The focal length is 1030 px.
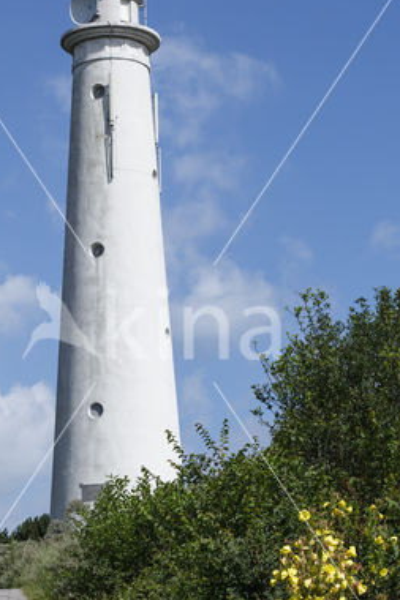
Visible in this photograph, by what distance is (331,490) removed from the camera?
11521mm

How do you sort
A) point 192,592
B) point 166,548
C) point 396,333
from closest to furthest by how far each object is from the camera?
point 192,592 < point 166,548 < point 396,333

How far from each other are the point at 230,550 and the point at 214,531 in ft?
3.83

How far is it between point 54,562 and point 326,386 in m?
5.32

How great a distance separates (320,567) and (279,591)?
1283 mm

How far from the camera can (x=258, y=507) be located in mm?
11099

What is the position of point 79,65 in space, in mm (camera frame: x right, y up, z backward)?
(-3105, 6059, -26599)

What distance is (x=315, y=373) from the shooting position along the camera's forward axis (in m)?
15.7

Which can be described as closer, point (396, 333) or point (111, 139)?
point (396, 333)

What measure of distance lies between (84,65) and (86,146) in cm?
226

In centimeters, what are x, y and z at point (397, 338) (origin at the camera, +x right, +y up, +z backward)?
(306, -60, -1609)

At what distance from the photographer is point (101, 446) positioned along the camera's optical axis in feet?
79.0

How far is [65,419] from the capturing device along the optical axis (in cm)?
2471

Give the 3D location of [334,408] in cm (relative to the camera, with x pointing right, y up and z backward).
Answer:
(198, -160, -1528)

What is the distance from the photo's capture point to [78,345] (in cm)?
2477

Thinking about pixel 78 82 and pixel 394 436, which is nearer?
pixel 394 436

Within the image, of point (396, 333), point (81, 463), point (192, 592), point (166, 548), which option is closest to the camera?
point (192, 592)

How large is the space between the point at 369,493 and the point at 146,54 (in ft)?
55.0

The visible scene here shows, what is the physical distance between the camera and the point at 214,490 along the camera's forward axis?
1210 cm

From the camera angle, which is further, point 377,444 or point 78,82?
point 78,82

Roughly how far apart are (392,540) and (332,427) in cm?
593

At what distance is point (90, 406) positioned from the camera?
24.3m

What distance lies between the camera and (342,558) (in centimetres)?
796
